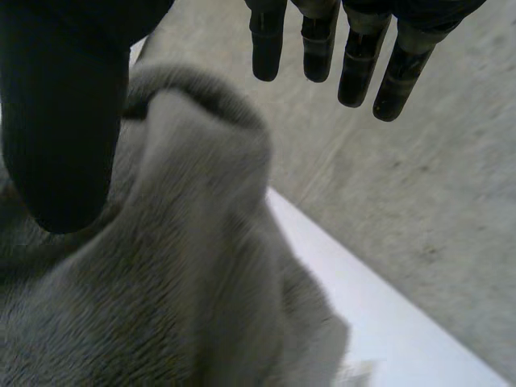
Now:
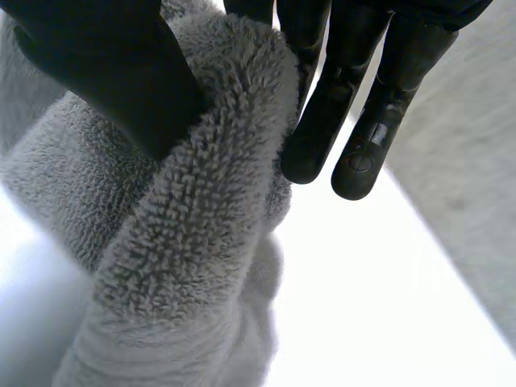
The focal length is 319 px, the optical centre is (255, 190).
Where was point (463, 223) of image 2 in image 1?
[457, 272]
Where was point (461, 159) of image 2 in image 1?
[419, 190]
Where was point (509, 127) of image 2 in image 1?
[457, 138]
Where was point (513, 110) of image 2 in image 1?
[453, 117]
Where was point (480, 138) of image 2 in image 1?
[431, 159]
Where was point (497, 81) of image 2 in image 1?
[421, 92]
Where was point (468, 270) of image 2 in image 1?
[492, 338]
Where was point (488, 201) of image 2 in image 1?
[473, 233]
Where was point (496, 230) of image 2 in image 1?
[502, 270]
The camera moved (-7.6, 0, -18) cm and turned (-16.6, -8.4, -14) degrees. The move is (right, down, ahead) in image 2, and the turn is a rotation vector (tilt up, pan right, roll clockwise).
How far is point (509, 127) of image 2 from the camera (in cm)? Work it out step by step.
Match in image 1: (457, 138)
Lens distortion: small
Without the rotation = (457, 138) rotated by (16.6, 8.4, 14) degrees = (570, 93)
Parallax in x = 570 - 509 = 61 px
Pixels from centre = 570 - 255 = 315 px
Depth = (focal length * move right - pixels from centre * move ahead) / parallax = (319 * (-7.6) - 315 * (-18)) / 61 = (-2424.4 - (-5670)) / 61 = 3245.6 / 61 = 53.2 cm
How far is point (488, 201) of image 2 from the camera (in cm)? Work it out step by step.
Match in image 1: (473, 233)
Lens distortion: small
Without the rotation = (473, 233) rotated by (16.6, 8.4, 14) degrees = (535, 203)
Parallax in x = 535 - 488 = 47 px
Pixels from centre = 535 - 255 = 280 px
Depth = (focal length * move right - pixels from centre * move ahead) / parallax = (319 * (-7.6) - 280 * (-18)) / 47 = (-2424.4 - (-5040)) / 47 = 2615.6 / 47 = 55.7 cm
